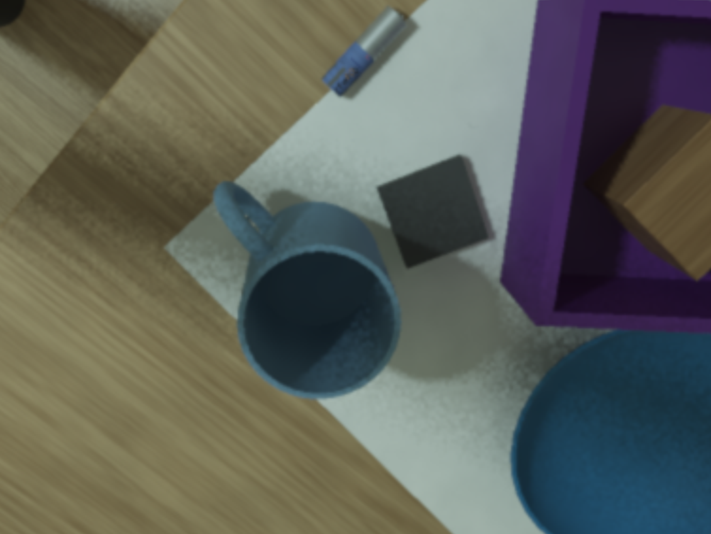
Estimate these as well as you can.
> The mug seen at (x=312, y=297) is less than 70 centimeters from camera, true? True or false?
true
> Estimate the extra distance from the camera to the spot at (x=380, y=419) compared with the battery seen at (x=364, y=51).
Close to 7.4 centimeters.
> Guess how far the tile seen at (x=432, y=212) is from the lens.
The camera is 44.7 centimeters from the tile seen at (x=432, y=212).
